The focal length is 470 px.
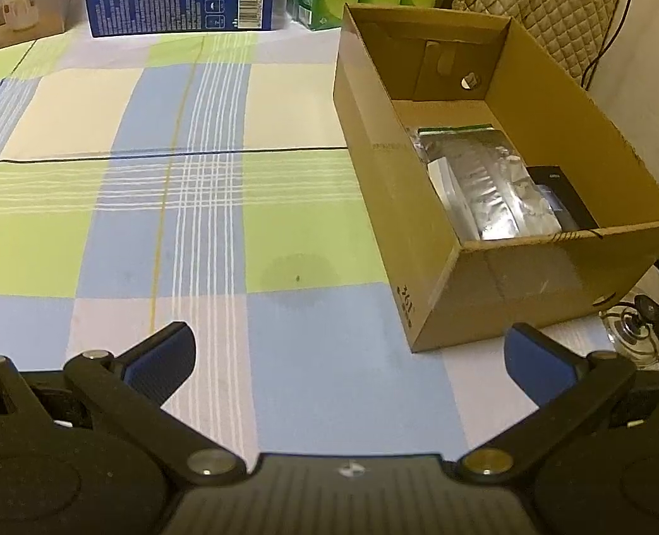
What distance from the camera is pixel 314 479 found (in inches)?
2.40

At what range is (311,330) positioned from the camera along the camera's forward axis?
366 millimetres

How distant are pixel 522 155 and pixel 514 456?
0.523 m

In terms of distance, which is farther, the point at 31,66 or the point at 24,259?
the point at 31,66

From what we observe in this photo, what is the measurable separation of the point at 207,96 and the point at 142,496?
1.776ft

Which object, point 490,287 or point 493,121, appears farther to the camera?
point 493,121

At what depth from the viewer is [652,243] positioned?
12.10 inches

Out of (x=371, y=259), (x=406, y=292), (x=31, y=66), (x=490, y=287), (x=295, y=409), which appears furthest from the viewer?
(x=31, y=66)

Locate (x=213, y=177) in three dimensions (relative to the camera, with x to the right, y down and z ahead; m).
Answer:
(-0.116, -0.088, 0.453)

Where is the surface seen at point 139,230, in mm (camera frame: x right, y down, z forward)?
(-172, -30, 403)

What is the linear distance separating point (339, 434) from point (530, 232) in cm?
21.6

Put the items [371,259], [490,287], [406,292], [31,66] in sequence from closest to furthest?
[490,287]
[406,292]
[371,259]
[31,66]

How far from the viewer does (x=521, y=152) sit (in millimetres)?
522

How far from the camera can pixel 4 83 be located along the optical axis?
0.507m

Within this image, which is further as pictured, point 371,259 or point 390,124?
point 371,259

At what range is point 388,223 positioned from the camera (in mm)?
380

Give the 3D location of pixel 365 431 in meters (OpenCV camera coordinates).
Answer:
(0.024, 0.117, 0.322)

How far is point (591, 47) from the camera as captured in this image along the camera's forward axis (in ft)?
2.755

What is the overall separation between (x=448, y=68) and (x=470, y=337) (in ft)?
1.130

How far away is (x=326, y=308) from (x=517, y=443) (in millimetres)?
316

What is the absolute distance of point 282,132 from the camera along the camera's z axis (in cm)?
50.2

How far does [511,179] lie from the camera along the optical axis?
0.384 metres

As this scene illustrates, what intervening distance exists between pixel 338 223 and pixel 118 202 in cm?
21.4
